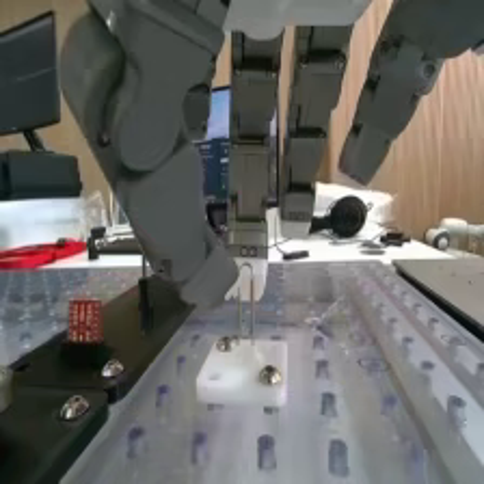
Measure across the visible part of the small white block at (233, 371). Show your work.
Real size ≈ 3.9 cm
Edges: (200, 370), (286, 374)
Apparent size = √((286 - 200)² + (374 - 370)²) = 86 px
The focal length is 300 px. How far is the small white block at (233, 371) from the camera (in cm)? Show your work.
Distance = focal length · real size / apparent size = 300 · 3.9 / 86 = 13.6 cm
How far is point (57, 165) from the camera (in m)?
1.22
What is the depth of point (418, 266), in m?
0.31
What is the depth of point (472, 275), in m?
0.28
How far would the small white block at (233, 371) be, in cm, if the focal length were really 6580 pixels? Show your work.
Distance = focal length · real size / apparent size = 6580 · 3.9 / 86 = 298.4 cm
